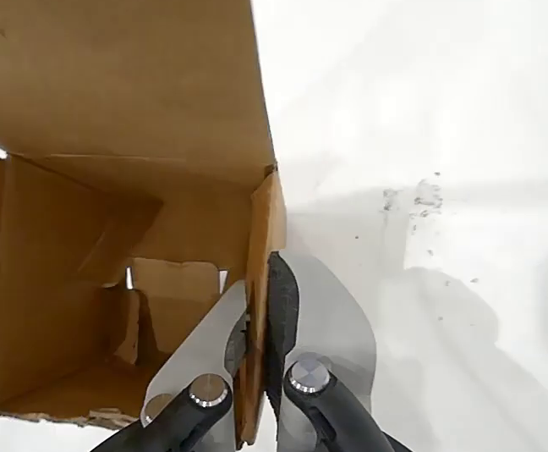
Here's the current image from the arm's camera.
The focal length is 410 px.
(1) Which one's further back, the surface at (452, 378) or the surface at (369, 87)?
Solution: surface at (369, 87)
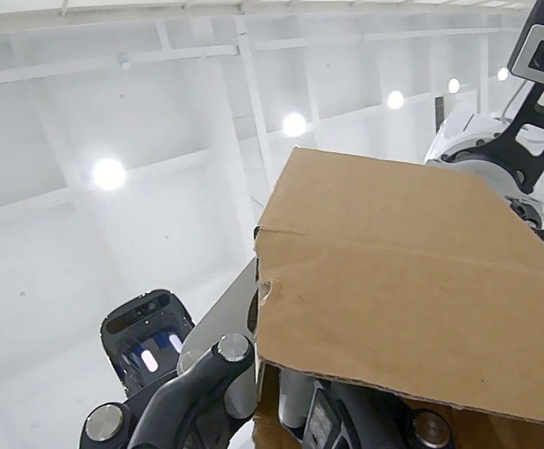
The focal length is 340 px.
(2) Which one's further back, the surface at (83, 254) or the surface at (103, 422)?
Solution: surface at (83, 254)
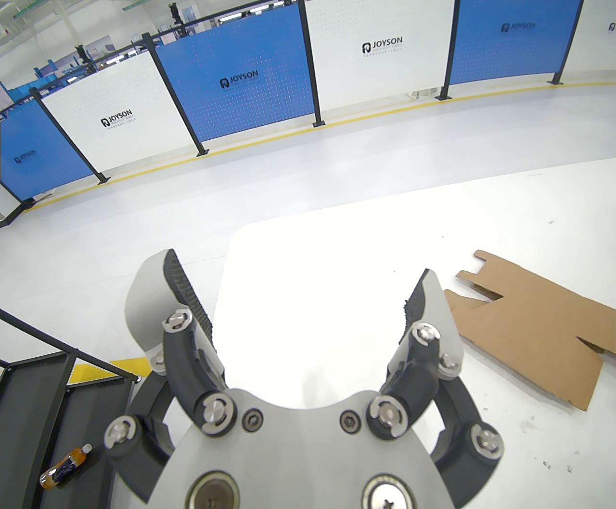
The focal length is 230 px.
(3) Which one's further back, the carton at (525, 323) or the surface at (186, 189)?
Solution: surface at (186, 189)
